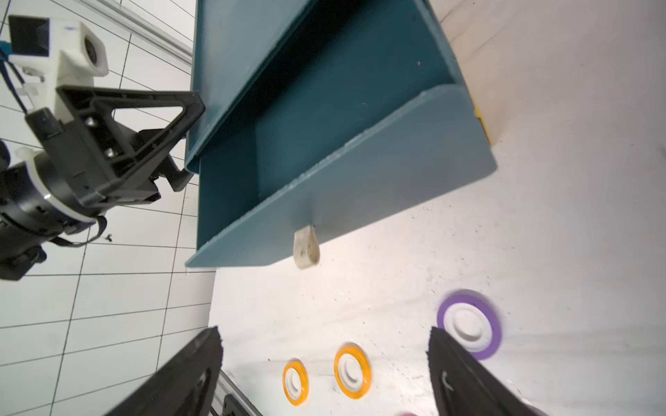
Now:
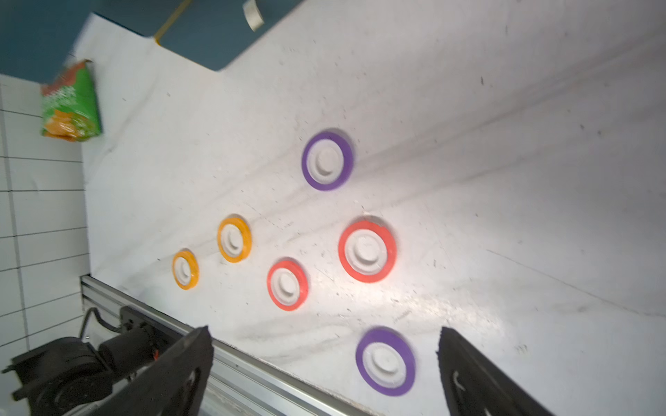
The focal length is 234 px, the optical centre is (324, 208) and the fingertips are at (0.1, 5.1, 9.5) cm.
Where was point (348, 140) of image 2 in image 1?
[494, 309]
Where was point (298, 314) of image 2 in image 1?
out of view
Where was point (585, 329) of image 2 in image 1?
out of view
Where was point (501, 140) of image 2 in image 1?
out of view
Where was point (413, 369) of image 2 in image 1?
out of view
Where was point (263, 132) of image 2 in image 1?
[391, 274]
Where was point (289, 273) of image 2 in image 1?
out of view
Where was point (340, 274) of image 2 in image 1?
out of view
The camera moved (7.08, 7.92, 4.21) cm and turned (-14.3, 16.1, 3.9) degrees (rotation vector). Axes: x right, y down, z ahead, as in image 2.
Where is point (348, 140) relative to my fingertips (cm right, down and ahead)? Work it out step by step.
Match in image 1: (494, 309)
Lens distortion: small, but non-square pixels can throw off triangulation
Estimated depth ≈ 22.5 cm
Right of the camera ≈ 2.3 cm
Down from the camera ≈ -6.1 cm
Offset = (right, down, depth) - fingertips = (2.3, -6.1, 22.5) - (0.1, 5.1, 9.5) = (2.2, -11.2, 13.0) cm
Would closing now pinch that exact spot? no
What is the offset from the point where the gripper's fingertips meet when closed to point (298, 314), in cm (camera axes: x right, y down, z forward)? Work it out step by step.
Match in image 1: out of view, so can't triangulate
Estimated depth ≈ 26.7 cm
Right of the camera ≈ -3.0 cm
Down from the camera ≈ 11.3 cm
Offset = (right, down, depth) - fingertips = (-3.0, 11.3, 26.7) - (0.1, 5.1, 9.5) = (-3.1, 6.2, 17.2) cm
Would closing now pinch that exact spot? no
